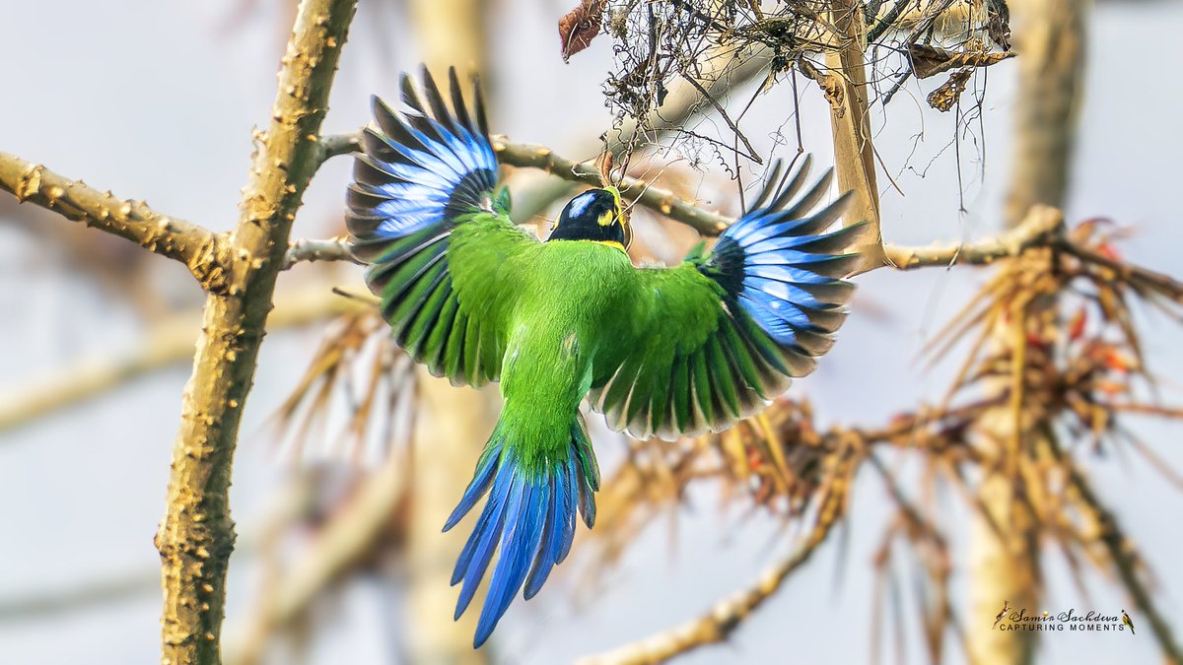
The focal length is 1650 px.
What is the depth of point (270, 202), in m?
0.800
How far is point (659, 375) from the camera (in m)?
0.846
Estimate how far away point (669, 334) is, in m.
0.831
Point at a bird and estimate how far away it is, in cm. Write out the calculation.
Pixel: (578, 318)
Opposite edges: (355, 257), (809, 370)
Size in the image = sqrt((809 - 355)^2 + (370 - 257)^2) = 468 px
Physical size ≈ 23.5 cm
Distance = focal length * physical size / size in the image = 1650 * 23.5 / 468 = 82.9 cm
